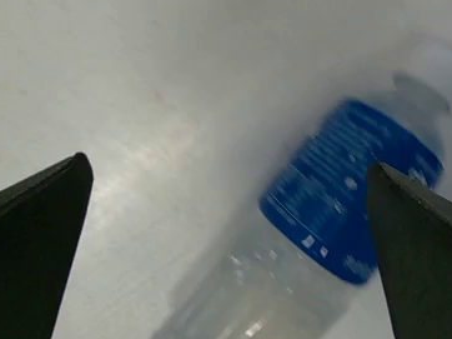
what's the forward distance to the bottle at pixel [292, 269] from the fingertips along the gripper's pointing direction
Approximately 1 in

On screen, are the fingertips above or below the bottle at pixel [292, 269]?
Above

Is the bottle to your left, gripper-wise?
No

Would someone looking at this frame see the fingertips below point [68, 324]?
No

